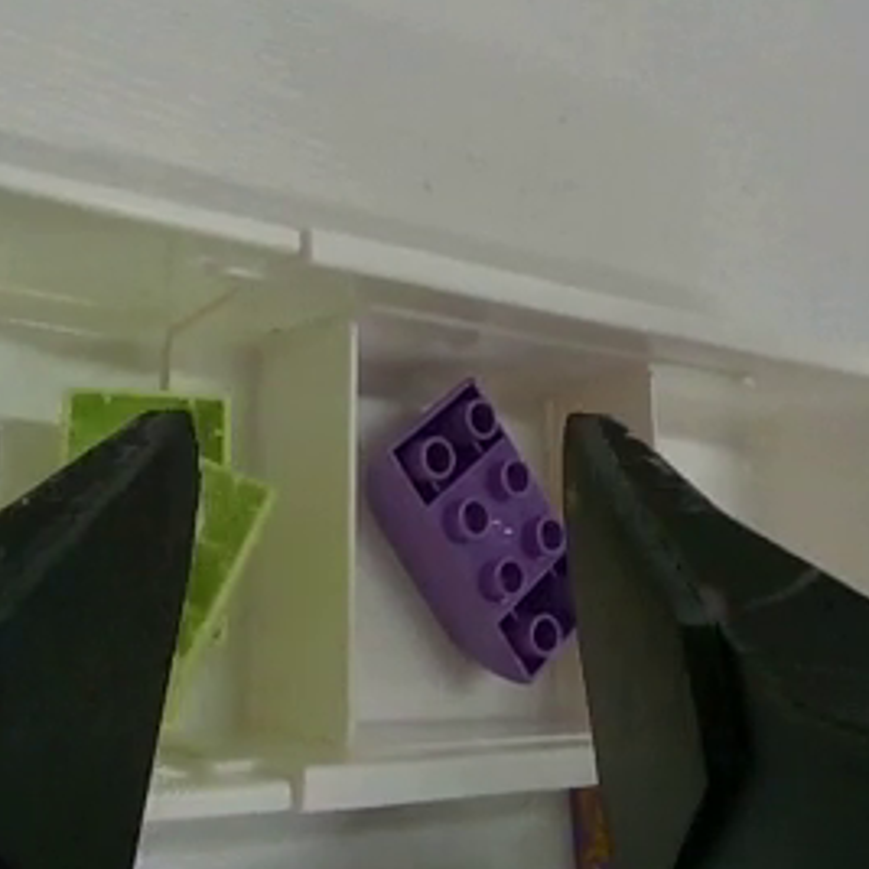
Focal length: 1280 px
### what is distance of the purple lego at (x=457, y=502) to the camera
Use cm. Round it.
28 centimetres

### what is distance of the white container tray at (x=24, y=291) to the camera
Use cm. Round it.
24 centimetres

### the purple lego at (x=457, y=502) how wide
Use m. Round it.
0.04 metres

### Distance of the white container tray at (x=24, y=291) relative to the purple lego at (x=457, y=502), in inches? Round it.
4 inches

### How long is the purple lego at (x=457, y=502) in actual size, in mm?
61 millimetres

